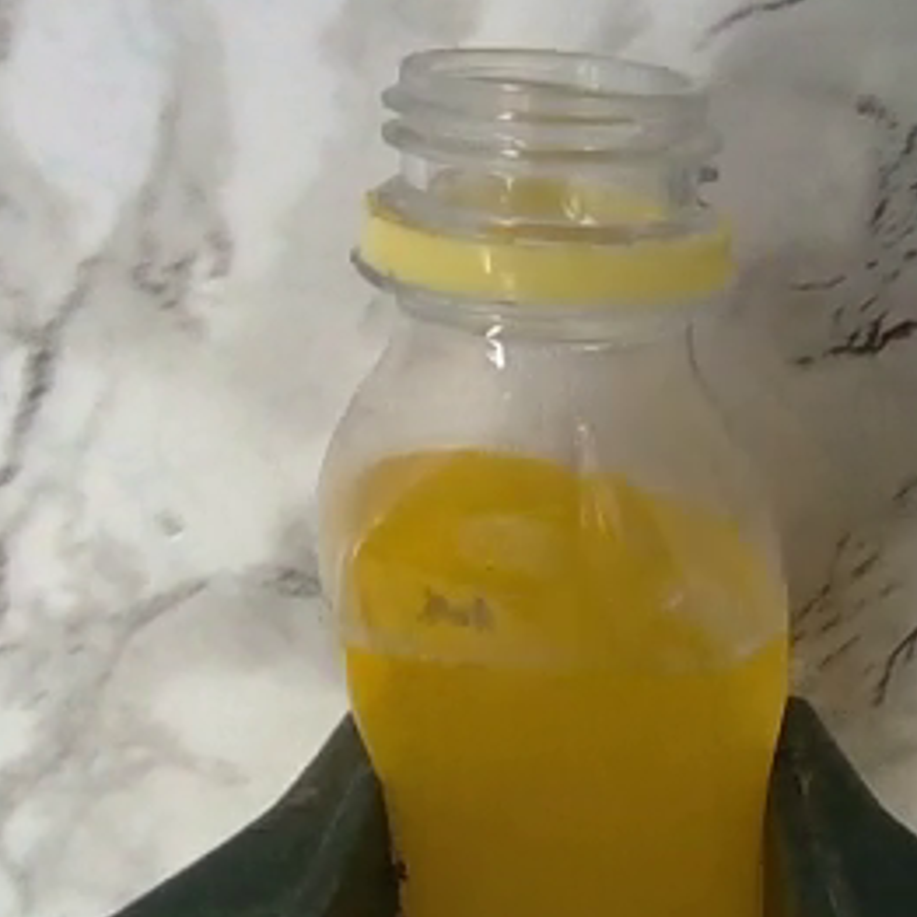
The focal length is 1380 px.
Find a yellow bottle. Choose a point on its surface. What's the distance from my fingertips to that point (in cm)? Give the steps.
Where the fingertips would meet: at (611, 732), depth ≈ 14.9 cm
Yellow bottle: at (551, 561), depth ≈ 11.0 cm
Forward = object depth - fingertip depth = 11.0 - 14.9 = -3.9 cm
Right of the fingertips ≈ -0.3 cm
Down from the fingertips ≈ -1.9 cm
Total distance = √(forward² + right² + down²) = √((-3.9)² + (-0.3)² + (-1.9)²) = 4.3 cm
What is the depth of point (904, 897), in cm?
8.9
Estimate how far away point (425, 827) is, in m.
0.115
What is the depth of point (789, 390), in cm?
16.7
